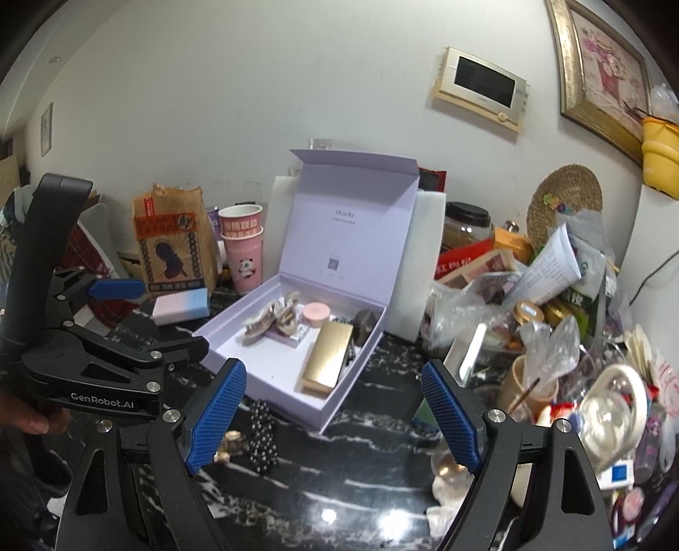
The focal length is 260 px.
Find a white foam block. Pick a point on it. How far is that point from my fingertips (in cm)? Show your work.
Where the fingertips would meet: at (337, 361), depth ≈ 12.9 cm
White foam block: at (423, 242), depth ≈ 38.8 cm
Forward = object depth - fingertip depth = 38.8 - 12.9 = 25.9 cm
Right of the fingertips ≈ 13.7 cm
Down from the fingertips ≈ -11.0 cm
Total distance = √(forward² + right² + down²) = √(25.9² + 13.7² + (-11.0)²) = 31.3 cm
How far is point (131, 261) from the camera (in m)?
0.958
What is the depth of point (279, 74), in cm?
50.9
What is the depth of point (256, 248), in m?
0.498
